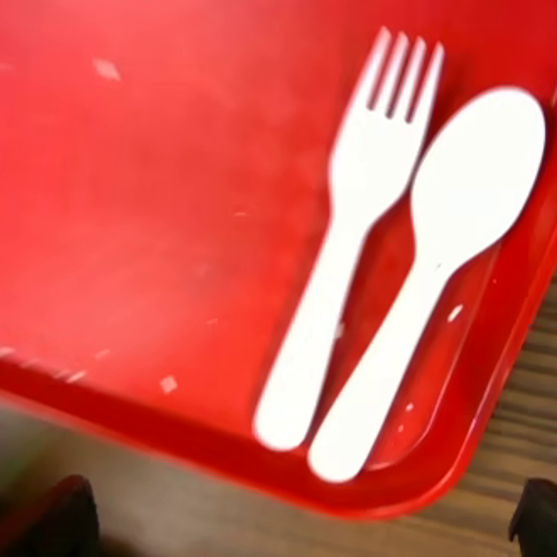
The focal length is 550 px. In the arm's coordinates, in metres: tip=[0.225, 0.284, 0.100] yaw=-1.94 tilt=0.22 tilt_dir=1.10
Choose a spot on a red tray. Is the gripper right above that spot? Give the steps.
Red tray: at (51, 157)
Where the gripper would land: (375, 280)
Error right in the picture ≈ -0.124 m
Error up in the picture ≈ 0.038 m
Picture right, in the arm's axes = (cos(yaw), sin(yaw)) = (cos(-1.94), sin(-1.94)) = (-0.361, -0.933)
Picture up, in the arm's axes = (-sin(yaw), cos(yaw)) = (0.933, -0.361)
Move = error right × picture right + error up × picture up = -0.124 × (-0.361, -0.933) + 0.038 × (0.933, -0.361) = (0.080, 0.102) m
Goal = tip + move = (0.225, 0.284) + (0.080, 0.102) = (0.305, 0.386) m
Length of the move = √(0.080² + 0.102²) = 0.130 m
Lined up (within 0.02 m)? 0.130 ≥ 0.02, so no
